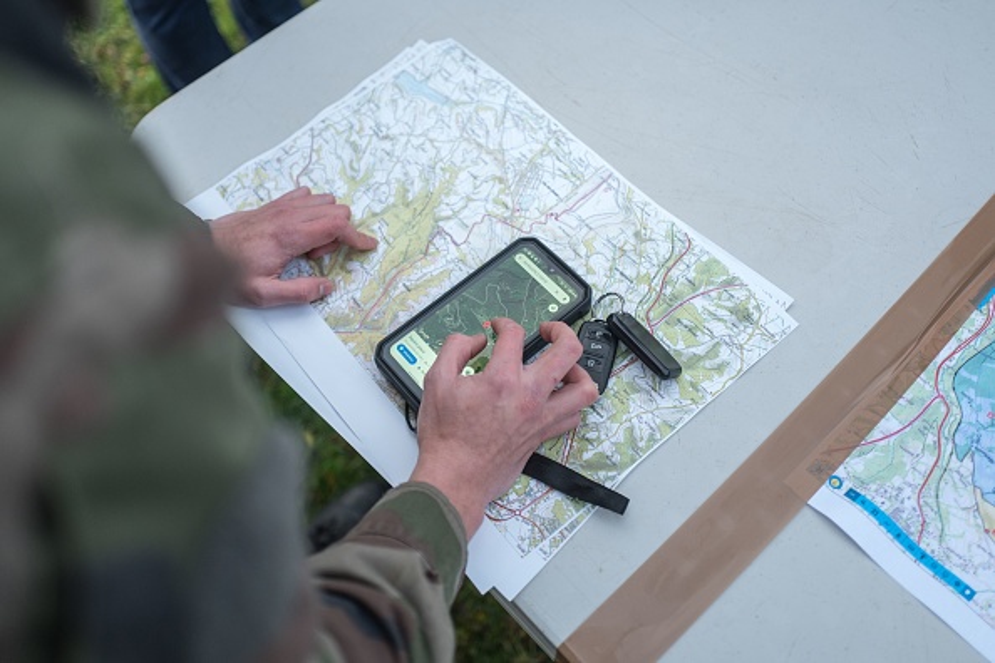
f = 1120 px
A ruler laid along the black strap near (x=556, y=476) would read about 18.0 centimetres.
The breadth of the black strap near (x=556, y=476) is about 1.9 centimetres.
